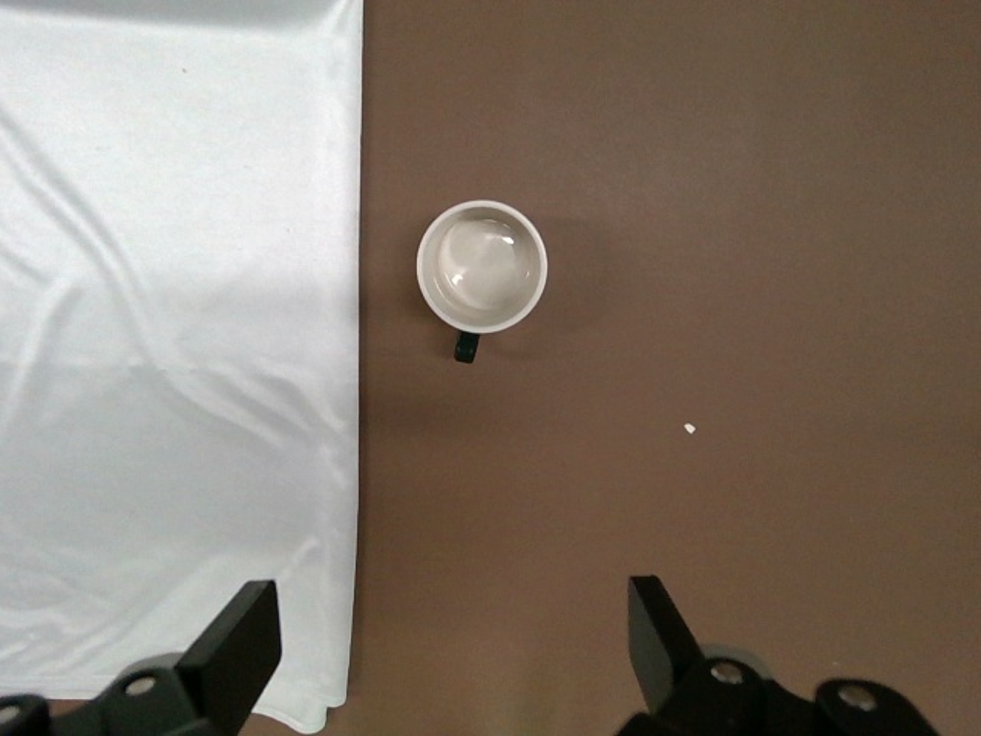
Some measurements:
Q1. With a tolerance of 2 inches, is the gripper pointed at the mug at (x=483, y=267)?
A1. Nope.

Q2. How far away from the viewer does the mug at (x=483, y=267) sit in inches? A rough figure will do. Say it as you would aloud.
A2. Twenty inches.

